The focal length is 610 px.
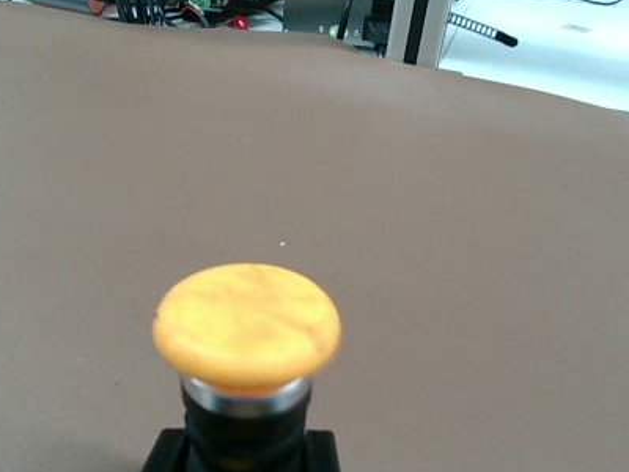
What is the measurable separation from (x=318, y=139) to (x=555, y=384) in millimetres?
218

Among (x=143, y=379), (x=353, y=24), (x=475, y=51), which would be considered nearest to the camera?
(x=143, y=379)

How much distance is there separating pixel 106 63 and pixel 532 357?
390 millimetres

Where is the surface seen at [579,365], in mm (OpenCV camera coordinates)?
(101, 50, 236)

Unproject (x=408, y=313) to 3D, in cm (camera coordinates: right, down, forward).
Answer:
(3.8, 3.2, 25.2)

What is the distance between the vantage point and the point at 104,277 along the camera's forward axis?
0.821 ft

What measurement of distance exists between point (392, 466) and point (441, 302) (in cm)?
9.0

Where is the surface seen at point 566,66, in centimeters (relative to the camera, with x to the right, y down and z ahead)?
(24.2, -16.2, 60.4)

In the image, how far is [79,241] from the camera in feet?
0.89

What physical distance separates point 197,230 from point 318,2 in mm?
367

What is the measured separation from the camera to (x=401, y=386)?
0.709 ft

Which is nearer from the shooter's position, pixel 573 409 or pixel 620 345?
pixel 573 409

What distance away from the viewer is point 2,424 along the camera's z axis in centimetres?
18.3

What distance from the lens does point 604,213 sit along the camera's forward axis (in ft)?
1.12

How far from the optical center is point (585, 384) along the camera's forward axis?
22.7 cm

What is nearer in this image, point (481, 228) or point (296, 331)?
point (296, 331)

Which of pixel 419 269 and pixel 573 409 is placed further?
pixel 419 269

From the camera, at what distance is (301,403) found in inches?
4.82

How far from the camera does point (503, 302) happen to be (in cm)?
26.4

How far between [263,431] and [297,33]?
20.33 inches

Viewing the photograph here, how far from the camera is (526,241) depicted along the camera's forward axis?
1.013ft

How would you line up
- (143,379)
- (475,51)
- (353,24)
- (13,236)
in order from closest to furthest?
(143,379) → (13,236) → (353,24) → (475,51)
